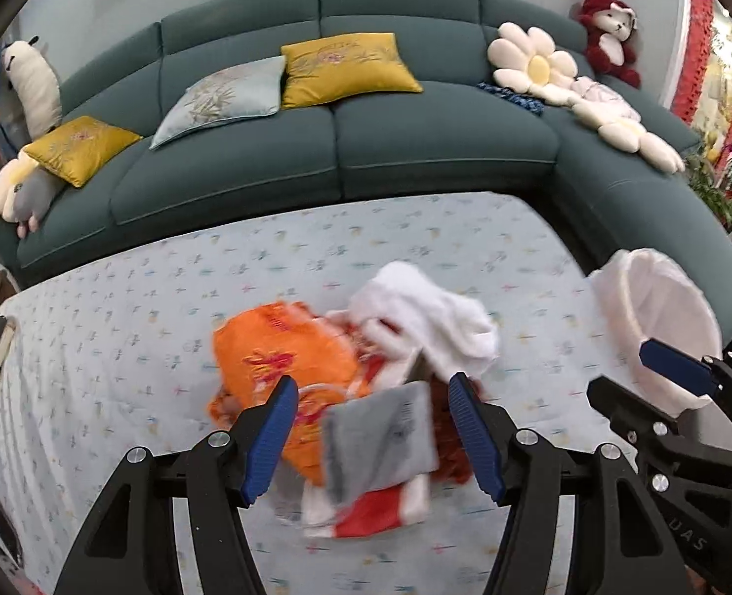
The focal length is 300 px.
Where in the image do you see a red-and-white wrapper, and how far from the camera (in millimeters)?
(370, 513), 168 millimeters

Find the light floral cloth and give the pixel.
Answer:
(123, 323)

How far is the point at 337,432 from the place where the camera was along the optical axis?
6.53 inches

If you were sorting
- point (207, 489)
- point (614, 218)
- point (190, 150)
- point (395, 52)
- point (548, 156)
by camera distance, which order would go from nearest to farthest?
point (207, 489)
point (614, 218)
point (190, 150)
point (548, 156)
point (395, 52)

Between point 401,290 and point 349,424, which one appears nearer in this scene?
point 349,424

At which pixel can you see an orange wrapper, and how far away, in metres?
[276, 352], 0.197 metres

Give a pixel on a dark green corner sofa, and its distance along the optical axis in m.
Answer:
(370, 141), 0.705 m

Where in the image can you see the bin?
(662,323)

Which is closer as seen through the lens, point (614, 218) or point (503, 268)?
point (503, 268)

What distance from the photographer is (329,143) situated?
0.71m

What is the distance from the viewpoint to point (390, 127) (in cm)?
70.6

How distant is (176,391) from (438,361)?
0.836ft

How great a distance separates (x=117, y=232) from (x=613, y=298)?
1170 millimetres

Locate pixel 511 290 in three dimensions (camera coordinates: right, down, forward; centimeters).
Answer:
(16.4, -0.8, 31.7)

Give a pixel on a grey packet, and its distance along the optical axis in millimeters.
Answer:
(381,437), 188 millimeters

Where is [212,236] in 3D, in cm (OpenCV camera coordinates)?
(-21.9, -8.6, 38.8)

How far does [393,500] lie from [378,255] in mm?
260

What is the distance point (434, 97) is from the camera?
0.77 m

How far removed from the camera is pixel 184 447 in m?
0.22

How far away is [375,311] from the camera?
240 millimetres

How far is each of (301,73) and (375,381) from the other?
3.259 feet

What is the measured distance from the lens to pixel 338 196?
824 millimetres

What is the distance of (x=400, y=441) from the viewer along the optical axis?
0.628 feet
